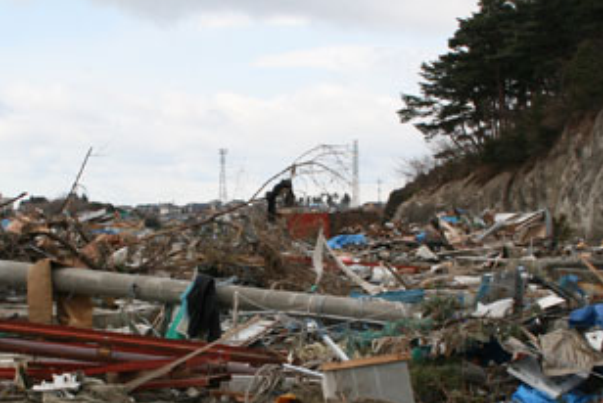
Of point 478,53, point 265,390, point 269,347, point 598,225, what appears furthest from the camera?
point 478,53

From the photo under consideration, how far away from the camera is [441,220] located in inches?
1317

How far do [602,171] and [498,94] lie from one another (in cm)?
1448

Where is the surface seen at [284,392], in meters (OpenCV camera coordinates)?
(-0.16, 1.88, 9.55)

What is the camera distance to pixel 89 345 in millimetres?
10486

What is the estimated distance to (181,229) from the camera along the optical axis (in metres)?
17.8

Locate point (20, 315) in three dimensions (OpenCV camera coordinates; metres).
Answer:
(-4.85, 1.97, 16.61)

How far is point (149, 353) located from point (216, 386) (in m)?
0.87

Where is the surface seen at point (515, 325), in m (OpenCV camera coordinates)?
(2.26, 1.32, 10.45)

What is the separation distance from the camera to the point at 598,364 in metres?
9.50

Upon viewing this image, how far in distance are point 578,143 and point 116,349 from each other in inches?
1363

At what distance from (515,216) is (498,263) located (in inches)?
366

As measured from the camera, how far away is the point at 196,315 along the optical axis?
1236 cm

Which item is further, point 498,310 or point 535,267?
point 535,267

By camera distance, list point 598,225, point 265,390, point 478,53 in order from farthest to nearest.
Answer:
point 478,53 > point 598,225 > point 265,390

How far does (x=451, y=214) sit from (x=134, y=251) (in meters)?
23.0

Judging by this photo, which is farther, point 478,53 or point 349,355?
point 478,53

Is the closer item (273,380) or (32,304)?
(273,380)

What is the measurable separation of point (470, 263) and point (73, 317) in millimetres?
12260

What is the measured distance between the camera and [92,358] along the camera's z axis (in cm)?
1025

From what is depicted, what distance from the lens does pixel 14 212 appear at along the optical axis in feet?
71.2

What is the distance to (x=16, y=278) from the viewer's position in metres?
14.9

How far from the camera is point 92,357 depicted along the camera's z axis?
1025cm
